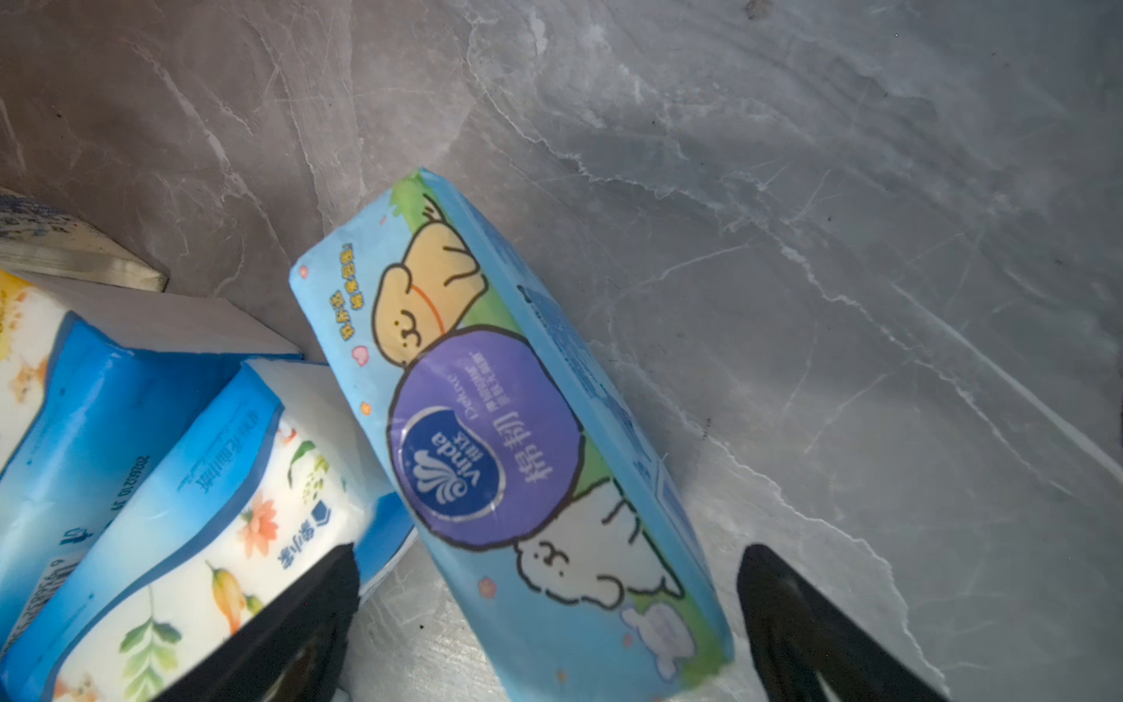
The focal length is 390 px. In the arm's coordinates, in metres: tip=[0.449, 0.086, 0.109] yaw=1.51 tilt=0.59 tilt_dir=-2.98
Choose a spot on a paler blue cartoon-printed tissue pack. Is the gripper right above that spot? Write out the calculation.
Paler blue cartoon-printed tissue pack: at (516, 454)
Where the gripper would land: (552, 567)
Error right in the image ≈ -0.009 m
Error up in the image ≈ 0.026 m
Image right, in the arm's axes = (cos(yaw), sin(yaw)) = (cos(1.51), sin(1.51)) = (0.061, 0.998)
Image up, in the arm's axes = (-sin(yaw), cos(yaw)) = (-0.998, 0.061)
Move = error right × image right + error up × image up = -0.009 × (0.061, 0.998) + 0.026 × (-0.998, 0.061) = (-0.026, -0.007) m
Goal = tip + move = (0.449, 0.086) + (-0.026, -0.007) = (0.423, 0.079) m
Distance to move = √((-0.026)² + (-0.007)²) = 0.027 m
Lined up (within 0.02 m)? 0.027 ≥ 0.02, so no
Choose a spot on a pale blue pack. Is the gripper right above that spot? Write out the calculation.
Pale blue pack: at (267, 488)
Where the gripper would land: (552, 567)
Error right in the image ≈ -0.087 m
Error up in the image ≈ 0.013 m
Image right, in the arm's axes = (cos(yaw), sin(yaw)) = (cos(1.51), sin(1.51)) = (0.061, 0.998)
Image up, in the arm's axes = (-sin(yaw), cos(yaw)) = (-0.998, 0.061)
Move = error right × image right + error up × image up = -0.087 × (0.061, 0.998) + 0.013 × (-0.998, 0.061) = (-0.018, -0.086) m
Goal = tip + move = (0.449, 0.086) + (-0.018, -0.086) = (0.431, 0.000) m
Distance to move = √((-0.018)² + (-0.086)²) = 0.088 m
Lined up (within 0.02 m)? 0.088 ≥ 0.02, so no
